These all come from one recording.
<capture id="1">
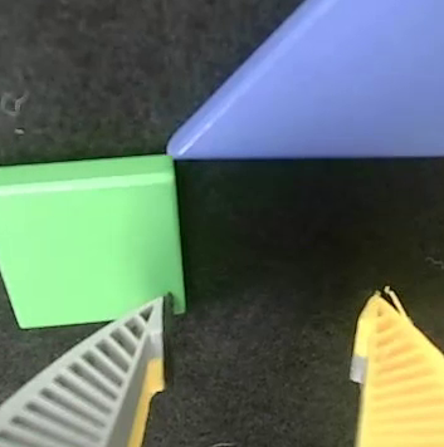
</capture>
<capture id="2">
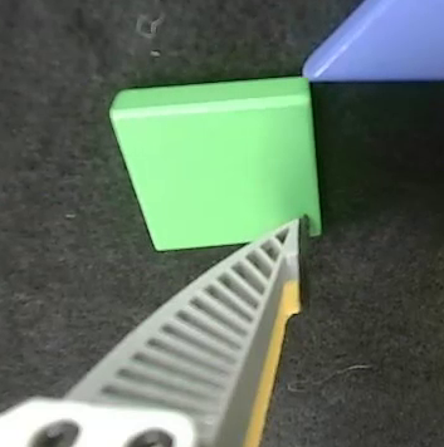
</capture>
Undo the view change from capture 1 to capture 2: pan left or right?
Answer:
right
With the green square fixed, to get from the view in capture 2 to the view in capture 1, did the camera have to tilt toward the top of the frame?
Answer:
yes
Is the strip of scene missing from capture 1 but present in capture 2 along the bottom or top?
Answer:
bottom
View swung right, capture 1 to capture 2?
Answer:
no
